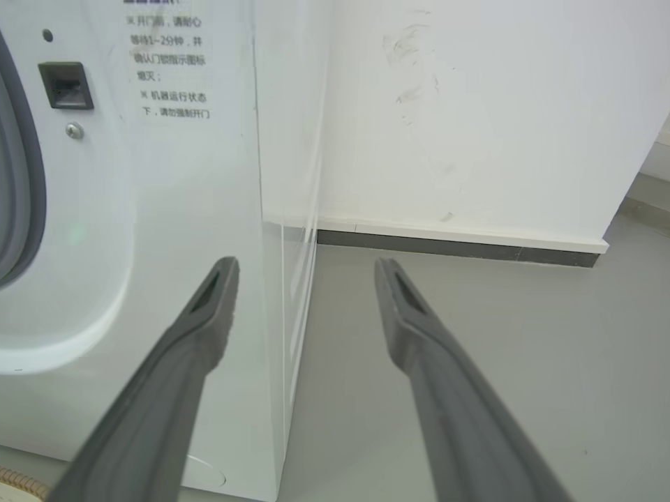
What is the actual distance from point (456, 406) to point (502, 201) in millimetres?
843

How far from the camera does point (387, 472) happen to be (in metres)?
0.483

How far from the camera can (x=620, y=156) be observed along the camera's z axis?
29.85 inches

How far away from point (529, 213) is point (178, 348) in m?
0.906

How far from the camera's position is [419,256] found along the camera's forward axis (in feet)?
2.974

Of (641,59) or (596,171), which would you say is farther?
(596,171)

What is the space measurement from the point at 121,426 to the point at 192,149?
126 millimetres

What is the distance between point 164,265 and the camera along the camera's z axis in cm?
19.3

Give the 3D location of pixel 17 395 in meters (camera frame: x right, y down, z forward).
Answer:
(-0.320, 0.147, 0.308)

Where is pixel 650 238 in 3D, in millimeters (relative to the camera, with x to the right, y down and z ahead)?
(920, -38, 1063)

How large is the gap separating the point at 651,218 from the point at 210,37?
4.740ft

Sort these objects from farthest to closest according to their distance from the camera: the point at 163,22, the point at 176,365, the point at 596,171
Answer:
the point at 596,171 > the point at 163,22 > the point at 176,365

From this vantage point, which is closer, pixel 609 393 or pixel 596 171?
pixel 609 393

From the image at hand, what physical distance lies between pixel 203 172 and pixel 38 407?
0.355 m

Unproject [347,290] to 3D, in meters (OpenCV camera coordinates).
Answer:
(0.025, 0.088, 0.783)

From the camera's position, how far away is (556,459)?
1.702 feet

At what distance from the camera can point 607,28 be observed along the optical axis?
0.632 m

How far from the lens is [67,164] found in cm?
18.1

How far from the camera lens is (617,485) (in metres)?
0.495

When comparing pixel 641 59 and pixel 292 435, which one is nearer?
pixel 292 435

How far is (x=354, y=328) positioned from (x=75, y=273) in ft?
1.754

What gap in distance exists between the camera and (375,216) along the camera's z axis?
86.5 cm

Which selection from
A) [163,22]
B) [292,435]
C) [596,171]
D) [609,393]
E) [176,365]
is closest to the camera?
[176,365]
